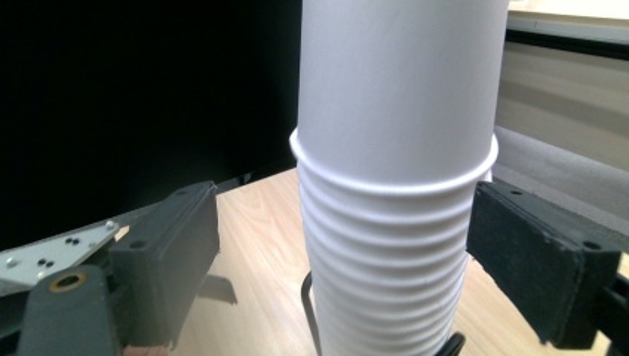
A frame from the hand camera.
Can you tell me which is farther away, the point at (347,289) or the point at (309,129)?
Answer: The point at (347,289)
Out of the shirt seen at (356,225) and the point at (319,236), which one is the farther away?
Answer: I can't see the shirt here.
Estimate how far from the lens the top cup seen at (398,82) is.
Answer: 10 cm
I need to know which is nearer the camera, the point at (398,226) or the point at (536,340).
Answer: The point at (398,226)
